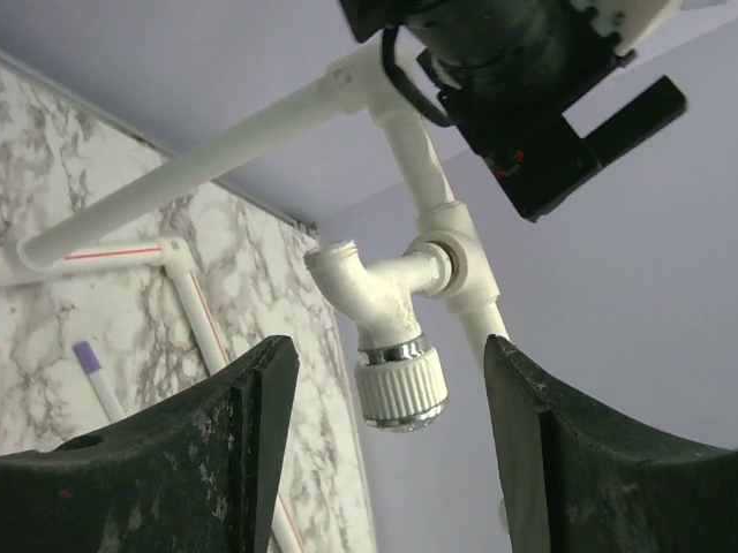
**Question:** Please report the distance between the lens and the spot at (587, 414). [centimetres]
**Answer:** 8.2

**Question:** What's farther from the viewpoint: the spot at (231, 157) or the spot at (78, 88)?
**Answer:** spot at (78, 88)

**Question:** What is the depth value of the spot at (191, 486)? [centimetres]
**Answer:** 8.0

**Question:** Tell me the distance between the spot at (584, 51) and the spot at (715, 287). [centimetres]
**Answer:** 55.4

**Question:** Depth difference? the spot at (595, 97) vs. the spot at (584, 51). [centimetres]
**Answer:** 56.1

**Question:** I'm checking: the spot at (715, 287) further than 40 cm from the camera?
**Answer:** Yes.

